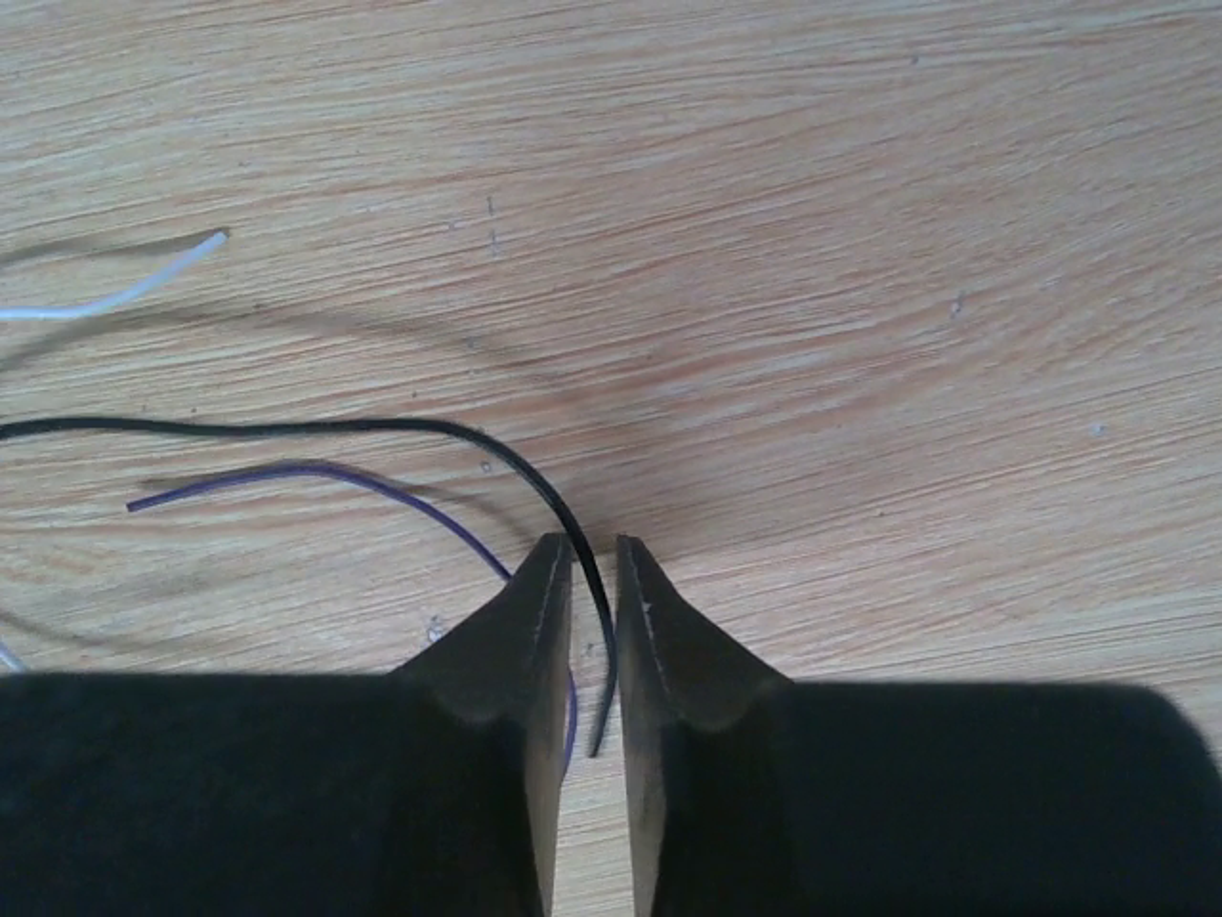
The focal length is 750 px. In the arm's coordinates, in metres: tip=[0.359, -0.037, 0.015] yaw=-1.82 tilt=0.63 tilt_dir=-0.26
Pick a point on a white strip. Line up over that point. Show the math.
White strip: at (205, 247)
Going straight down, the gripper lands at: (587, 546)
Offset right in the picture ≈ -0.067 m
Offset up in the picture ≈ 0.059 m
Picture right, in the arm's axes = (cos(yaw), sin(yaw)) = (cos(-1.82), sin(-1.82)) = (-0.247, -0.969)
Picture up, in the arm's axes = (-sin(yaw), cos(yaw)) = (0.969, -0.247)
Move = offset right × picture right + offset up × picture up = -0.067 × (-0.247, -0.969) + 0.059 × (0.969, -0.247) = (0.074, 0.050) m
Goal = tip + move = (0.359, -0.037) + (0.074, 0.050) = (0.433, 0.013) m
Length of the move = √(0.074² + 0.050²) = 0.089 m
Lined up already (within 0.02 m)? 0.089 ≥ 0.02, so no
